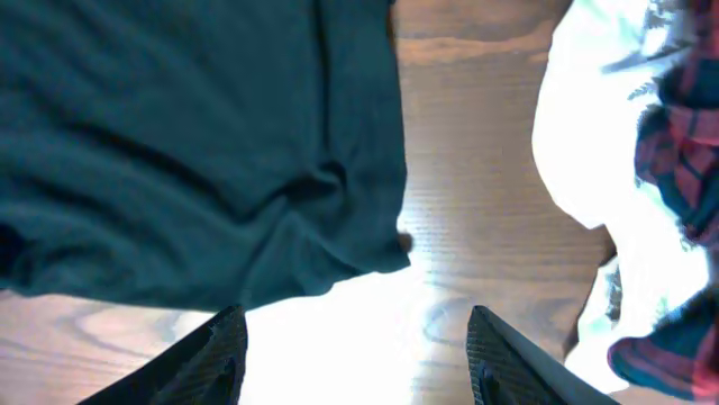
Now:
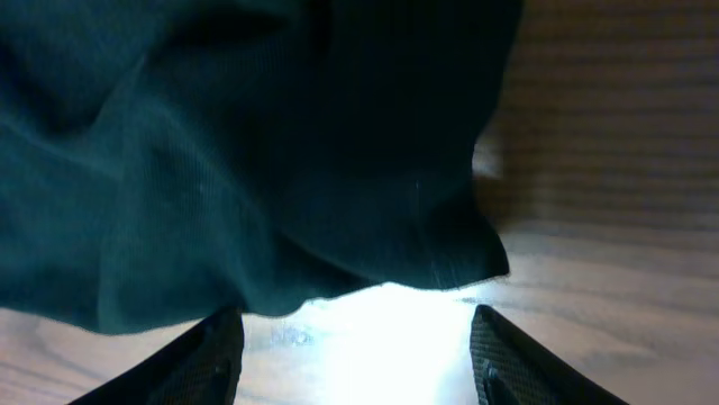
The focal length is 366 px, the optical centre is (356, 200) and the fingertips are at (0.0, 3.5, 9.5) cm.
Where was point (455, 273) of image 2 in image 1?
[392, 266]
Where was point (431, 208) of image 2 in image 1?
[383, 244]
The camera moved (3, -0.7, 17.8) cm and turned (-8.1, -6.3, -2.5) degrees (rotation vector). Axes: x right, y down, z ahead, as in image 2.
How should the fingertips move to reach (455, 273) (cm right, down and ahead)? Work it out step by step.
In image 1: (392, 266)
Lens distortion: small
With the camera's turn undone = (392, 266) rotated by (8.1, 6.3, 2.5) degrees = (431, 217)
Parallax in y = 217 - 273 = -56 px
Pixels from centre = 217 - 200 = 17 px
Depth = (focal length · move down - pixels from centre · move ahead) / parallax = (366 · (-0.7) - 17 · 17.8) / (-56) = (-256.2 - 302.6) / (-56) = -558.8 / (-56) = 10.0 cm
Right of the camera = (x - centre x) · depth / focal length = (455 - 356) · 10.0 / 366 = 2.7 cm
Down from the camera = (y - centre y) · depth / focal length = (273 - 200) · 10.0 / 366 = 2.0 cm
Offset = (right, down, depth) - fingertips = (2.7, 2.0, 10.0) - (0.0, 3.5, 9.5) = (2.7, -1.5, 0.5) cm
Would closing now pinch that exact spot? maybe
